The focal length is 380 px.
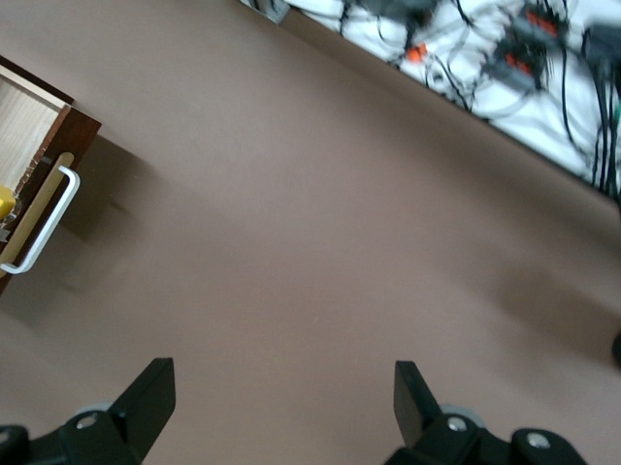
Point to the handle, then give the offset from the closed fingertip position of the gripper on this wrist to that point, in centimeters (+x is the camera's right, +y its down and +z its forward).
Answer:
[44,228], offset (-36.1, -6.8, 35.1)

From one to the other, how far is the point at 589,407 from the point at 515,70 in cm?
57.4

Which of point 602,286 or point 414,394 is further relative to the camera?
point 602,286

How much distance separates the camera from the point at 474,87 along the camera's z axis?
1.895 feet

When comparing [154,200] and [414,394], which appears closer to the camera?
[414,394]

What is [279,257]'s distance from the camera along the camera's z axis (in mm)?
658

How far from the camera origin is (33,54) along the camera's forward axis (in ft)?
2.241

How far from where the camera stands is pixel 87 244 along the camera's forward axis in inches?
26.31

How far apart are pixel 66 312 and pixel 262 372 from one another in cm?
36.7

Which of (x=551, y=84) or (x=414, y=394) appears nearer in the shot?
(x=414, y=394)

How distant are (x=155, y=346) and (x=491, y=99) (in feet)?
2.272

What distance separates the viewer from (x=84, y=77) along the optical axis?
67.8 centimetres

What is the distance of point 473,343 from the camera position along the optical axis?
0.643 m

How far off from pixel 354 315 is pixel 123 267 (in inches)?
16.43

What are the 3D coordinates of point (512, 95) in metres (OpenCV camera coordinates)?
(0.308, -0.214, 0.573)

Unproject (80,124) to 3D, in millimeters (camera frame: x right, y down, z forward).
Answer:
(-321, -151, 512)

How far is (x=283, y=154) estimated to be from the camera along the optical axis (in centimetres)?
66.4

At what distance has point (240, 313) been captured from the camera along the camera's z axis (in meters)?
0.657
